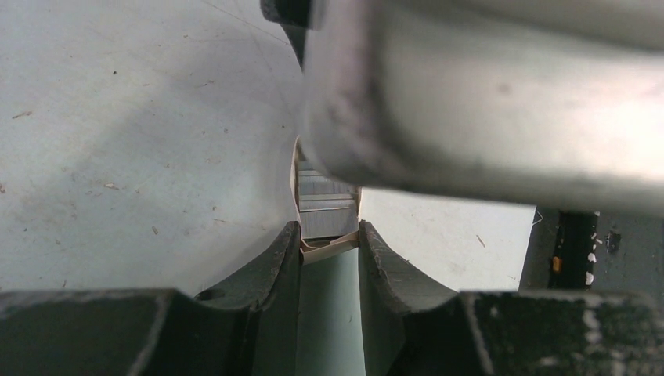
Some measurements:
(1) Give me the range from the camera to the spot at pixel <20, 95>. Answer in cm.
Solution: 15.6 cm
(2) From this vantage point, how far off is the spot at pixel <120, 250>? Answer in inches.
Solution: 5.3 in
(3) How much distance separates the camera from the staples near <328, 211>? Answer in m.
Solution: 0.150 m
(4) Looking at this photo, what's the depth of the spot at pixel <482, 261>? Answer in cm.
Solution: 16.9 cm
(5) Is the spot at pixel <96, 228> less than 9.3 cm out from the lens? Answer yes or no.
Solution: no
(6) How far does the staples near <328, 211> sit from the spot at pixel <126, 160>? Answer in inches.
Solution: 3.8 in
